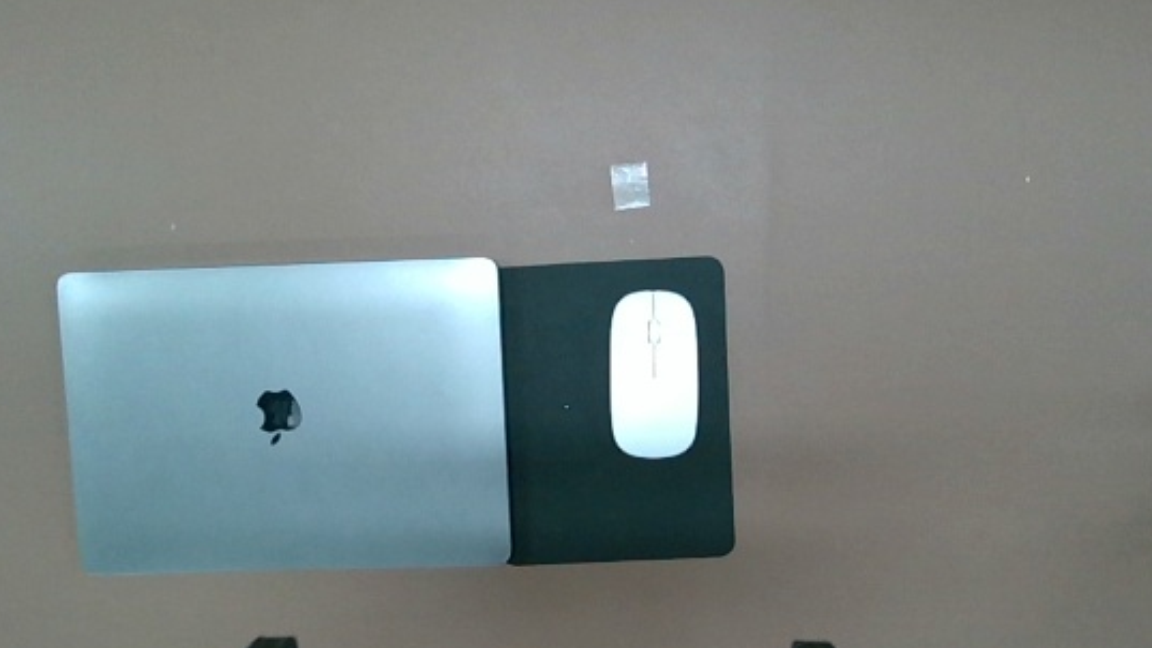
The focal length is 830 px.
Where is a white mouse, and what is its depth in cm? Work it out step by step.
Pixel: (651, 320)
Edge pixels: (654, 290), (654, 458)
Apparent size = 458 − 290 = 168 px
Physical size ≈ 11.4 cm
Distance from the camera = focal length × physical size ÷ apparent size = 830 × 11.4 ÷ 168 = 56.3 cm
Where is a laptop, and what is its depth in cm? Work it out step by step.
Pixel: (275, 417)
Edge pixels: (69, 426), (502, 411)
Apparent size = √((502 − 69)² + (426 − 411)²) = 433 px
Physical size ≈ 30.0 cm
Distance from the camera = focal length × physical size ÷ apparent size = 830 × 30.0 ÷ 433 = 57.5 cm
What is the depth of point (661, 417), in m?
0.57
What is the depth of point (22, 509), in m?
0.58
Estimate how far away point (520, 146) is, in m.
0.56
